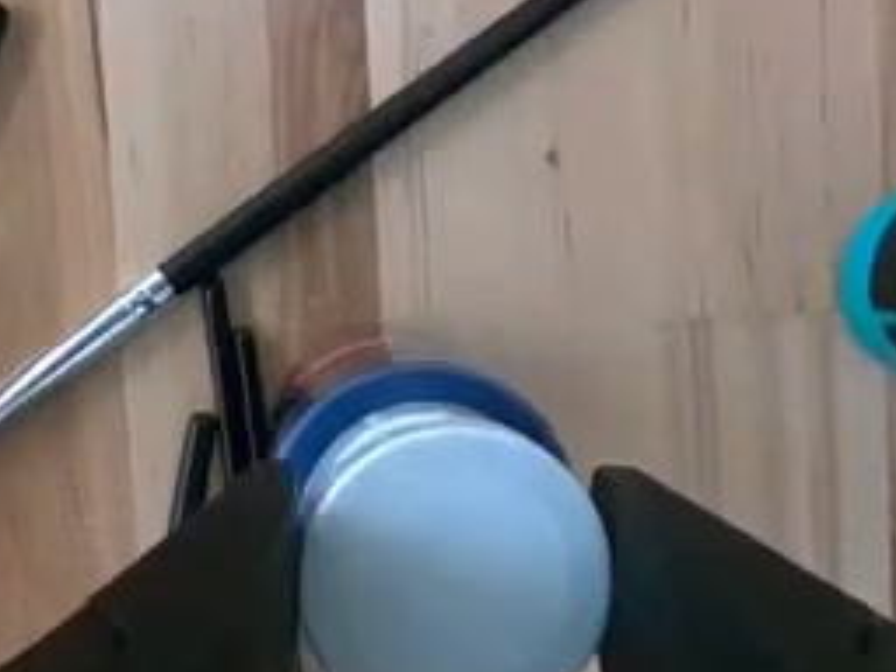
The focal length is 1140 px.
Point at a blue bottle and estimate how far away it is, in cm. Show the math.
Position in the image: (421, 544)
Endpoints: (303, 547), (591, 511)
Size in pixels = √((591 − 303)² + (547 − 511)²) = 290 px
True size ≈ 2.4 cm
Distance from the camera = focal length × true size / size in pixels = 1140 × 2.4 / 290 = 9.4 cm
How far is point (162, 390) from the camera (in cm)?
19.2
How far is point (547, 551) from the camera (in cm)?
9.4
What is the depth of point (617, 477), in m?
0.10
